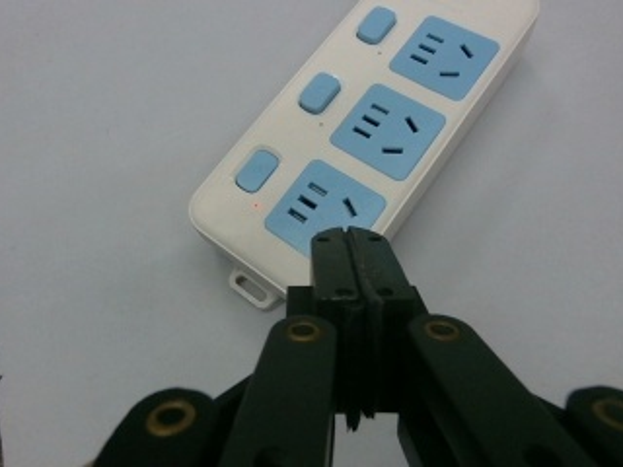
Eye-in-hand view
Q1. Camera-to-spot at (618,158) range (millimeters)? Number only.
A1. 181

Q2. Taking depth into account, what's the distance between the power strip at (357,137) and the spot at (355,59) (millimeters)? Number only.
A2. 39

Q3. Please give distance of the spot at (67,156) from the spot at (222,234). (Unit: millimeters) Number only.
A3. 117

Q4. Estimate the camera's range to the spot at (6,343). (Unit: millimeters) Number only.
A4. 185

